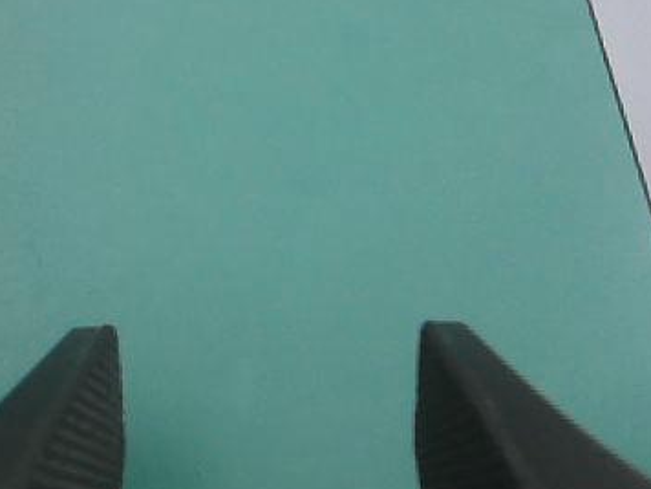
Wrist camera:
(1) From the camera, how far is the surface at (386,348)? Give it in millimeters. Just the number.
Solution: 400
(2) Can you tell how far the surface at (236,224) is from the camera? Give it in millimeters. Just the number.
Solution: 396
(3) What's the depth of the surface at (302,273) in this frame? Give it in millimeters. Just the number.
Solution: 398
